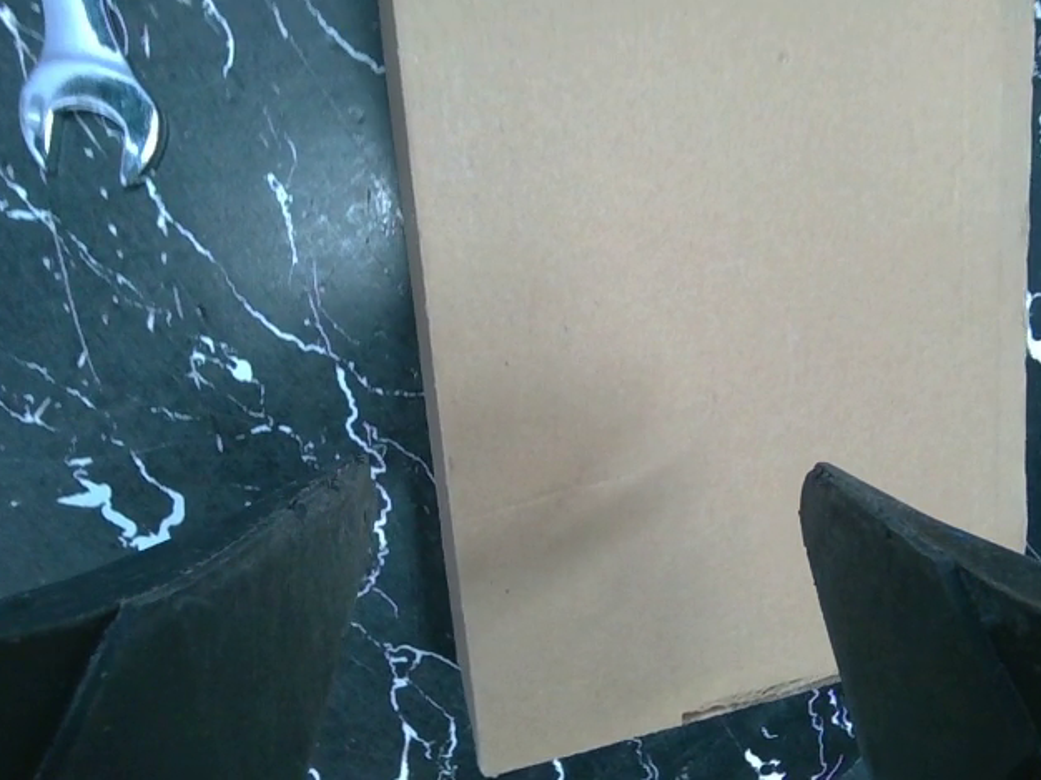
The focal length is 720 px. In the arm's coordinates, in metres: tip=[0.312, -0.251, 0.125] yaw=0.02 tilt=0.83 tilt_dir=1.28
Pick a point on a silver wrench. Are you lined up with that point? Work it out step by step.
Silver wrench: pixel (78, 80)
Going straight down, the gripper lands at: (536, 438)
Offset right in the picture: about -0.117 m
Offset up in the picture: about 0.098 m
Picture right, in the arm's axes = (cos(yaw), sin(yaw)) = (cos(0.02), sin(0.02)) = (1.000, 0.020)
Picture up, in the arm's axes = (-sin(yaw), cos(yaw)) = (-0.020, 1.000)
Move = offset right * picture right + offset up * picture up = -0.117 * (1.000, 0.020) + 0.098 * (-0.020, 1.000) = (-0.119, 0.096) m
Goal = tip + move = (0.312, -0.251) + (-0.119, 0.096) = (0.193, -0.155) m
Length of the move = sqrt((-0.119)^2 + 0.096^2) = 0.153 m
Lined up (within 0.02 m)? 0.153 >= 0.02, so no
